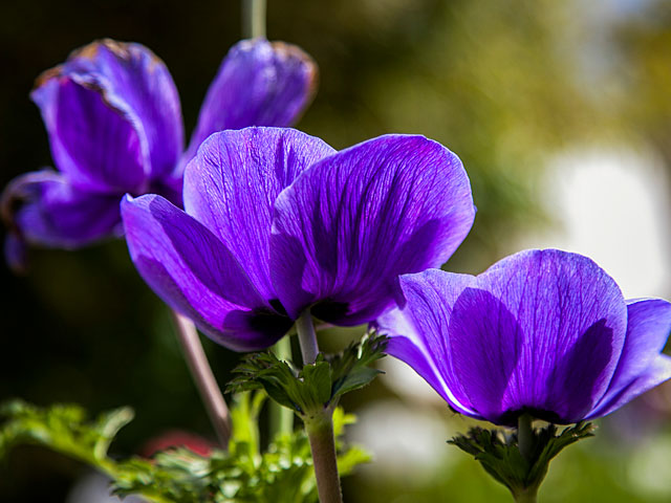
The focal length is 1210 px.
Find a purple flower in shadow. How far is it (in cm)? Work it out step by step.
Location: (298, 228)
Edge pixels: (134, 260), (471, 197)
Size in pixels = sqrt((471 - 134)^2 + (260 - 197)^2) = 343 px
Actual size ≈ 5.7 cm
Depth = focal length * actual size / size in pixels = 1210 * 5.7 / 343 = 20.1 cm
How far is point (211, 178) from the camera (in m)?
0.200
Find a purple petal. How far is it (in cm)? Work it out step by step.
Location: (367, 225)
Edge pixels: (277, 290), (457, 158)
Size in pixels = sqrt((457 - 277)^2 + (290 - 158)^2) = 223 px
Actual size ≈ 3.7 cm
Depth = focal length * actual size / size in pixels = 1210 * 3.7 / 223 = 20.1 cm
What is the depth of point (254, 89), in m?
0.281
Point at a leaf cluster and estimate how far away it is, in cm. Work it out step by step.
Location: (310, 376)
Edge pixels: (226, 389), (384, 355)
Size in pixels = sqrt((384 - 226)^2 + (389 - 355)^2) = 162 px
Actual size ≈ 2.7 cm
Depth = focal length * actual size / size in pixels = 1210 * 2.7 / 162 = 20.2 cm
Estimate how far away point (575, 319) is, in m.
0.195
